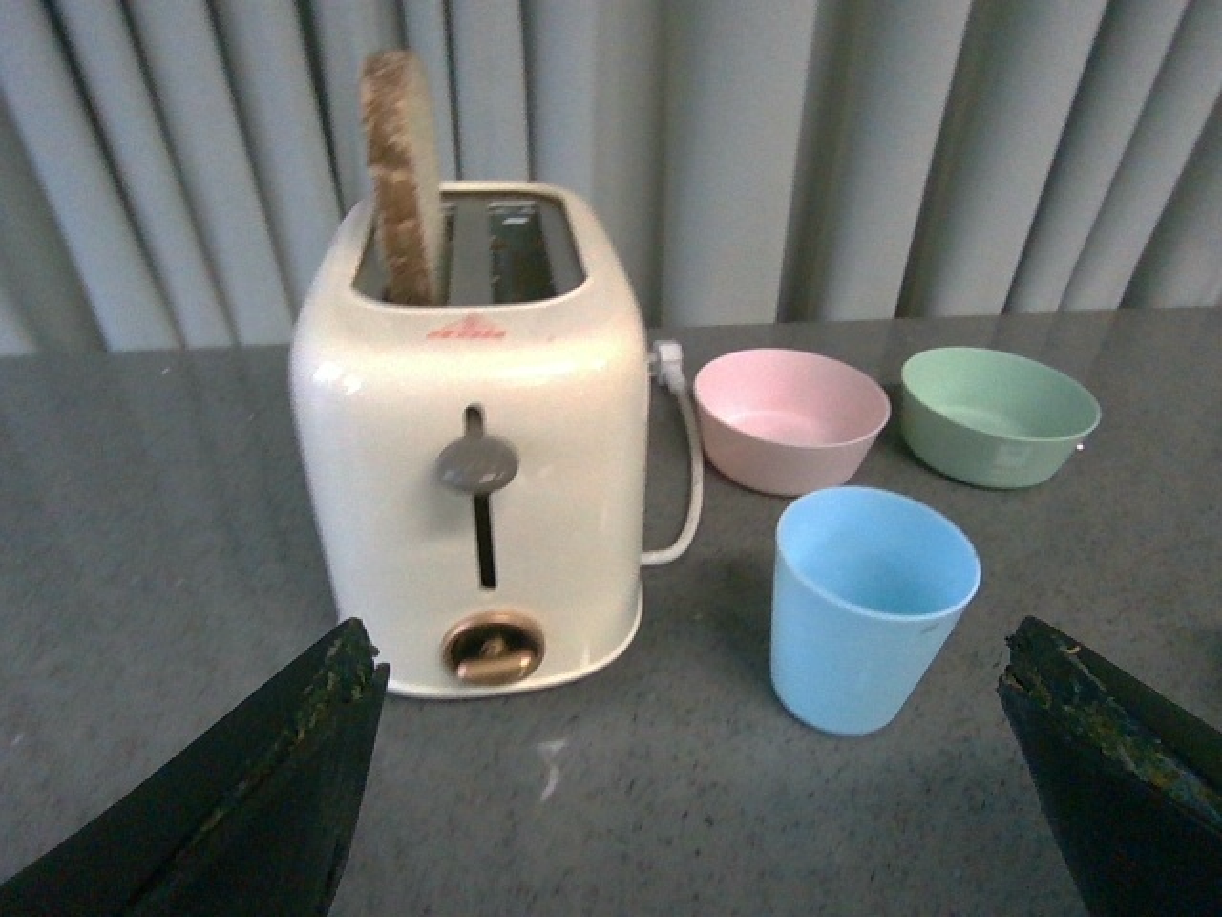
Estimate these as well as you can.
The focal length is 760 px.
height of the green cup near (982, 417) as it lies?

about 4 centimetres

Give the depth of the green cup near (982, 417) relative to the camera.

about 53 centimetres

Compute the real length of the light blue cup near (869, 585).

about 10 centimetres

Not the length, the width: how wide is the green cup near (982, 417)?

about 11 centimetres

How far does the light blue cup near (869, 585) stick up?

about 8 centimetres

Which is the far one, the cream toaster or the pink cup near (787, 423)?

the pink cup

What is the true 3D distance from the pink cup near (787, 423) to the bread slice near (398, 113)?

about 32 centimetres

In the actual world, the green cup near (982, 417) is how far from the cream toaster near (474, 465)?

about 43 centimetres

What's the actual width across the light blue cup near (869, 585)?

about 6 centimetres

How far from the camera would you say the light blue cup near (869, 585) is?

about 33 centimetres

